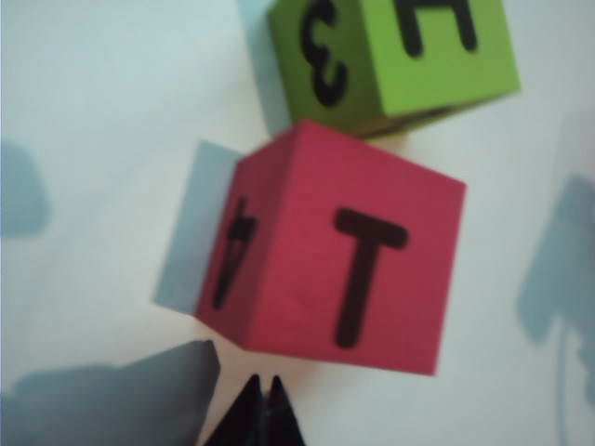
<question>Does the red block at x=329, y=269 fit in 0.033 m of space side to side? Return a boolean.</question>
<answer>False</answer>
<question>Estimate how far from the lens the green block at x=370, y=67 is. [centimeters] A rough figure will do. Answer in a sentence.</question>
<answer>Relative to the camera, the green block at x=370, y=67 sits at a depth of 10 cm.</answer>
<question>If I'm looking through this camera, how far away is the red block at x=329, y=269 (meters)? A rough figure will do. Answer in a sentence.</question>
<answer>In this image, the depth of the red block at x=329, y=269 is roughly 0.09 m.</answer>
